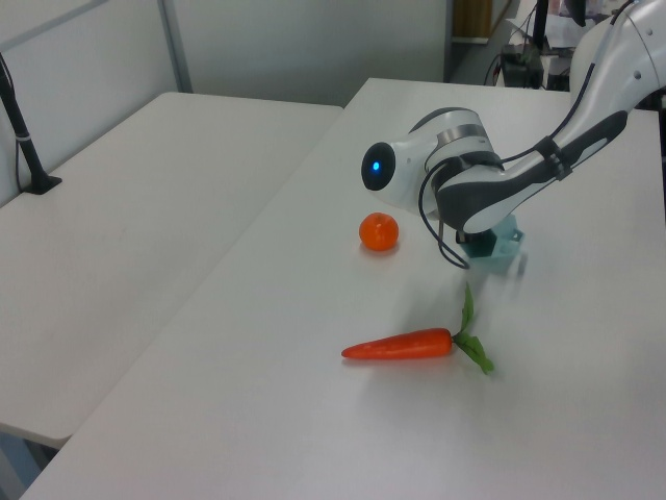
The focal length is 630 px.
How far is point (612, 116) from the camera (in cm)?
77.5
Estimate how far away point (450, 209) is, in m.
0.83
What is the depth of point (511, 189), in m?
0.81
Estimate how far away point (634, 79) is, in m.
0.77
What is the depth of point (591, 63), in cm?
78.0
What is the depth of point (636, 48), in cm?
75.6
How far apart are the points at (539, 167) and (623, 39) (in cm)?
17.7
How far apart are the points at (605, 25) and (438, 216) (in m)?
0.35
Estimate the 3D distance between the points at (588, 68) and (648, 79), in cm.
7.2
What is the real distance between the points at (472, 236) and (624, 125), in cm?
34.5
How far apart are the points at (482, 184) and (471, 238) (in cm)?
27.7
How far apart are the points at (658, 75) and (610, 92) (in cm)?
6.0
